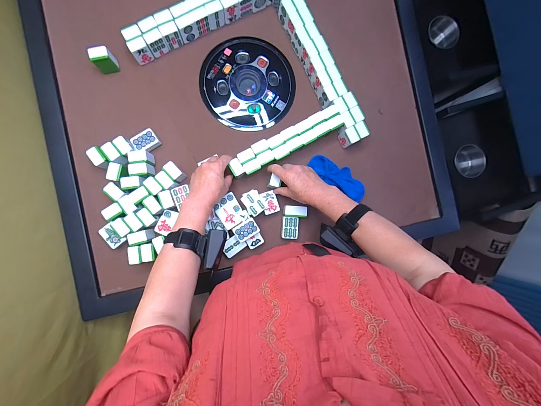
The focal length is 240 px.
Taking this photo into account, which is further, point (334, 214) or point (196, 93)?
point (196, 93)

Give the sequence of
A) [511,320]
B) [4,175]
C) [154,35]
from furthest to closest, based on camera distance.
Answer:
[154,35]
[4,175]
[511,320]

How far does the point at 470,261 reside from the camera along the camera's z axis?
1163mm

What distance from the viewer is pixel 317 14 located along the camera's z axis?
0.618 m

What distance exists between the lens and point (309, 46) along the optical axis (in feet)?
1.811

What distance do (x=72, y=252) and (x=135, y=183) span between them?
0.717 feet

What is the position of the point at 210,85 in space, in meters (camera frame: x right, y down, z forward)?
(-0.146, -0.285, 0.570)

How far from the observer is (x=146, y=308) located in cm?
33.3

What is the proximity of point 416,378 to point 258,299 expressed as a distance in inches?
6.39

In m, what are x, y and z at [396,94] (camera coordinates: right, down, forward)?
(0.327, -0.283, 0.612)

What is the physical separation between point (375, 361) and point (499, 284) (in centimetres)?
143.4

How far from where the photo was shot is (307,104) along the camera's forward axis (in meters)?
0.595

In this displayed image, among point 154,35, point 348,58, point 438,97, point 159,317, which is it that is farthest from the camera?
point 438,97

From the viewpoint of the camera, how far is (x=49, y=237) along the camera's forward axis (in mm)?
484

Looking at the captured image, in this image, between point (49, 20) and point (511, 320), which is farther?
point (49, 20)

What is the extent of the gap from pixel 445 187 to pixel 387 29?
432mm

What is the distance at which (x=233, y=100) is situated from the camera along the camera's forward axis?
57.6cm

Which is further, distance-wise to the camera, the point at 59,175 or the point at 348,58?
the point at 348,58

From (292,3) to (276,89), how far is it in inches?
7.34

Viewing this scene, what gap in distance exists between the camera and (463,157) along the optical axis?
3.365 ft

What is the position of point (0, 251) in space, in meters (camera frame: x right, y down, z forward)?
(-0.444, 0.081, 0.388)

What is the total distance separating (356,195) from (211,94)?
1.389 ft

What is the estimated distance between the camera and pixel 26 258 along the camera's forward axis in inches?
16.77
